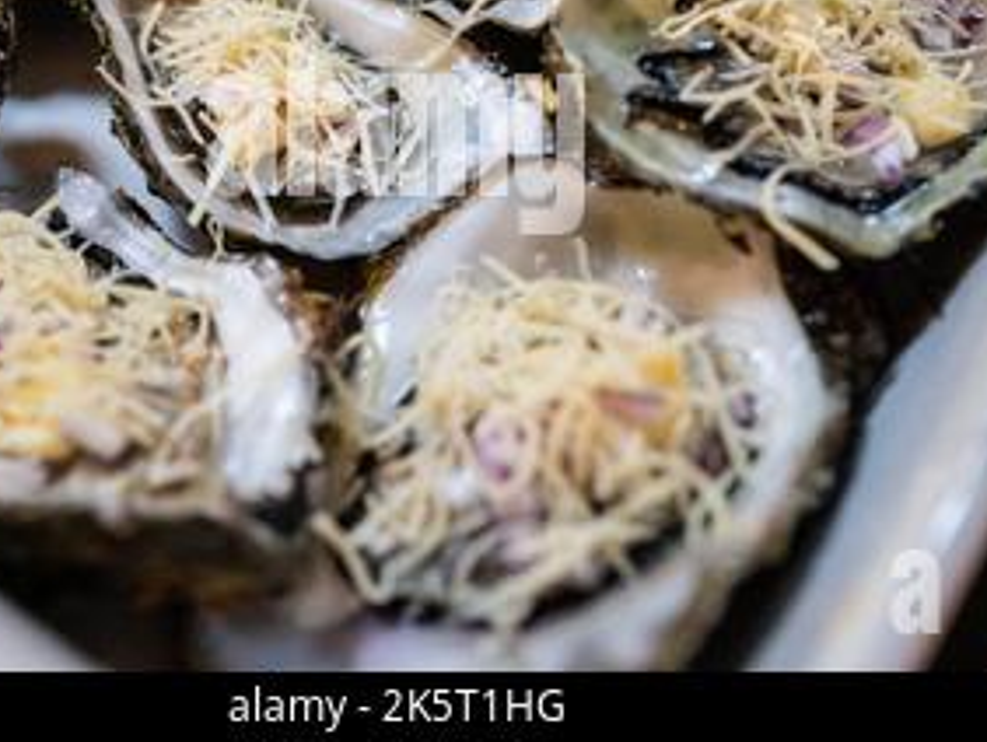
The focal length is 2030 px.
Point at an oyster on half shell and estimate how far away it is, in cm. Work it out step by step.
Position in the image: (558, 442)
Edges: (236, 666), (775, 267)
Apparent span = √((775 - 236)² + (666 - 267)²) = 671 px
True span ≈ 9.4 cm
Distance from the camera = focal length · true span / apparent span = 2030 · 9.4 / 671 = 28.4 cm
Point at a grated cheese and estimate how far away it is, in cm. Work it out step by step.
Position in the image: (544, 449)
Edges: (344, 565), (722, 348)
Apparent span = √((722 - 344)² + (565 - 348)²) = 436 px
True span ≈ 6.1 cm
Distance from the camera = focal length · true span / apparent span = 2030 · 6.1 / 436 = 28.4 cm
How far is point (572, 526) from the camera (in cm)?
27.7
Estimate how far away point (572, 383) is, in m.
0.283
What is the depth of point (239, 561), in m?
0.268
